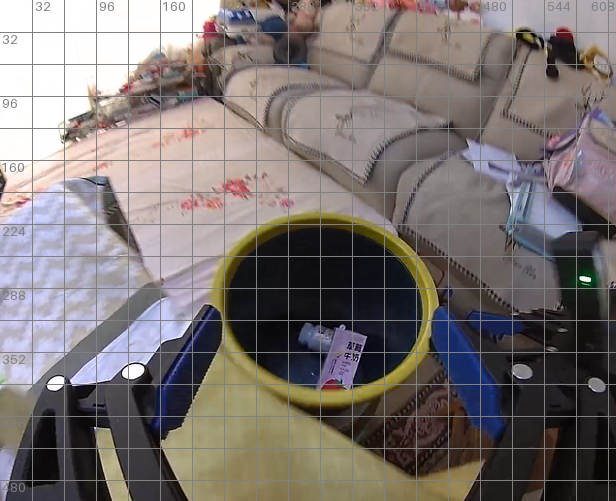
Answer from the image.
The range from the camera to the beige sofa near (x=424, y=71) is 1.263 m.
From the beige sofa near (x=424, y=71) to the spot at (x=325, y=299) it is 1.403 m.
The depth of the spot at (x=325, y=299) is 0.437 m.
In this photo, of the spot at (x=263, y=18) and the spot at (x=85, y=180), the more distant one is the spot at (x=263, y=18).
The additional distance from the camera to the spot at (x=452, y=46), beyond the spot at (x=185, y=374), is 1.027 m.
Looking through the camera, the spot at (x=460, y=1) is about 1.073 m away.
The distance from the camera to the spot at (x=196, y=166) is 1.360 m.
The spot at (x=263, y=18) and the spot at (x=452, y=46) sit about 1.425 m from each other.
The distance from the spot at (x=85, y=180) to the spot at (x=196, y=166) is 1.074 m.
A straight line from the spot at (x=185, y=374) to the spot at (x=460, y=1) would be 1.935 m long.
